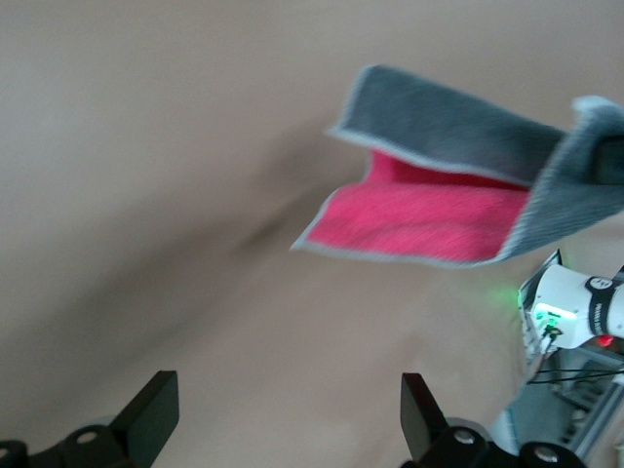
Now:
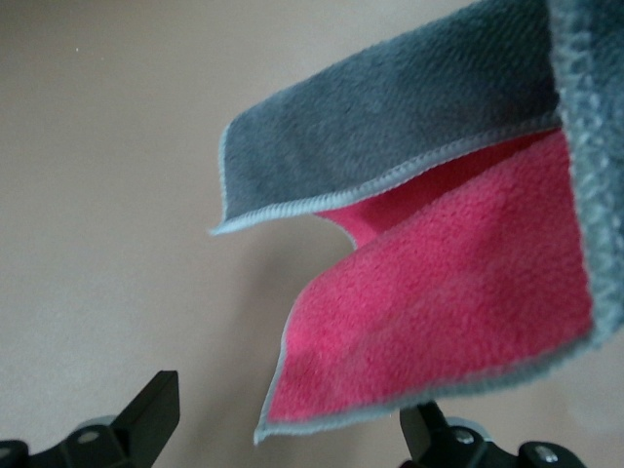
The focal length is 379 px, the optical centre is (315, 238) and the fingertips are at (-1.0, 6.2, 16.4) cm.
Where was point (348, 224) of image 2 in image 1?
[379, 164]
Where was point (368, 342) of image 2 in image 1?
[391, 229]
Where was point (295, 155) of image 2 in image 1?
[409, 121]
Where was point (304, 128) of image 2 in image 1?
[423, 114]
